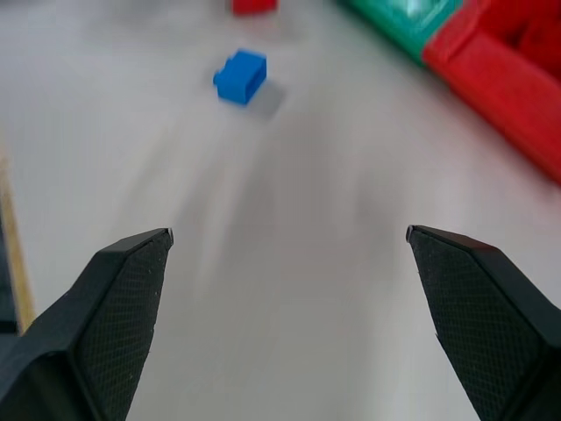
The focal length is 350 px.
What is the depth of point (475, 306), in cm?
7.0
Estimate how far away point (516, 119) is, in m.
0.171
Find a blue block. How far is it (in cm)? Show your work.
Location: (241, 76)
Edges: (223, 98), (258, 53)
Size in the image = √((258 − 223)² + (98 − 53)²) = 57 px
Physical size ≈ 3.4 cm
Depth = focal length × physical size ÷ size in the image = 350 × 3.4 ÷ 57 = 20.9 cm
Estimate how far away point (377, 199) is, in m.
0.182
